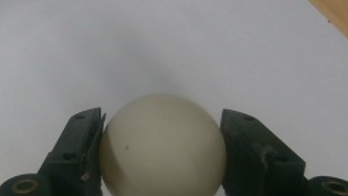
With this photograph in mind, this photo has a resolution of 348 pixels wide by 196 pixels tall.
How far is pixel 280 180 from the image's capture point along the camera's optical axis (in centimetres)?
7.4

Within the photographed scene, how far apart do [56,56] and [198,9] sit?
14.0 centimetres

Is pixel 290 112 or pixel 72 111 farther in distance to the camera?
pixel 290 112

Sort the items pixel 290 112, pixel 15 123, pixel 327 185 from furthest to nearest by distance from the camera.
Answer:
pixel 290 112, pixel 15 123, pixel 327 185

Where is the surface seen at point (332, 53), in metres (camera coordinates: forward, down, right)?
(0.326, -0.043, 0.152)

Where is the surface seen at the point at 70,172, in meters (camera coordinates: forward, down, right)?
(0.069, 0.017, -0.024)

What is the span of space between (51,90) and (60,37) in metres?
0.048

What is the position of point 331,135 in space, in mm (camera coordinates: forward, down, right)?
(294, 34, 138)

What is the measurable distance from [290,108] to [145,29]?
148 mm

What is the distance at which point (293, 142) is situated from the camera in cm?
28.1

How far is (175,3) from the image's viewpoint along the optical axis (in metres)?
0.299

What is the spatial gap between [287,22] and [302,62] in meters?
0.043

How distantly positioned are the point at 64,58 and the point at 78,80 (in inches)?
0.89

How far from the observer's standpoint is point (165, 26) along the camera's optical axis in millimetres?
287

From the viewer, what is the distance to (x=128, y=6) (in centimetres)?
28.4

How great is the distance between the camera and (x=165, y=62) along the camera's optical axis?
27.5 centimetres

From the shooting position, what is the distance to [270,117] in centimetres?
28.4

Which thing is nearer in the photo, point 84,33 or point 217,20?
point 84,33

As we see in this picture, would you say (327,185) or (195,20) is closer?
(327,185)

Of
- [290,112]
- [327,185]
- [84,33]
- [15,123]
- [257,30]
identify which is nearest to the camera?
[327,185]

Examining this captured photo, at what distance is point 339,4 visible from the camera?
37.8 centimetres

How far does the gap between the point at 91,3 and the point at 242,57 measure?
145mm

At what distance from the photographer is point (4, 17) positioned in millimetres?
249
